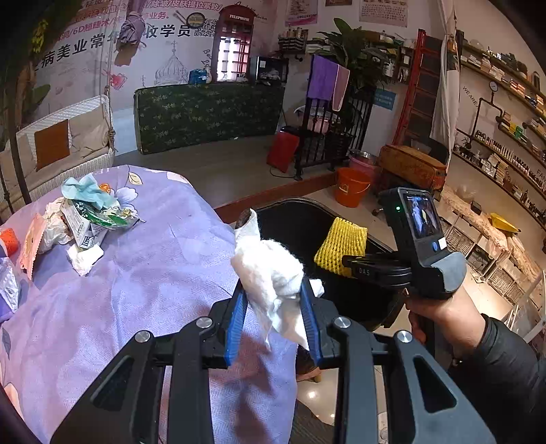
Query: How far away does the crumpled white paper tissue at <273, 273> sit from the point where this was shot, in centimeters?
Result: 11.4 centimeters.
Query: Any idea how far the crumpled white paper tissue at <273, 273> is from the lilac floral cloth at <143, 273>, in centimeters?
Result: 17.0 centimeters.
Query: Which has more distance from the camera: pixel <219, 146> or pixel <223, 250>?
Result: Pixel <219, 146>.
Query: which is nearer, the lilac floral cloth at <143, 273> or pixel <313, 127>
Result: The lilac floral cloth at <143, 273>.
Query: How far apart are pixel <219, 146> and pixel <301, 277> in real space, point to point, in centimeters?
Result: 229.9 centimeters.
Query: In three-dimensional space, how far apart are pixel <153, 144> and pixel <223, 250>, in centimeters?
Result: 220.1 centimeters.
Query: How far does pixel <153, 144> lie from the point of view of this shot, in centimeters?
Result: 181.6 centimeters.
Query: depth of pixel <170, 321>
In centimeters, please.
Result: 15.9 centimeters.
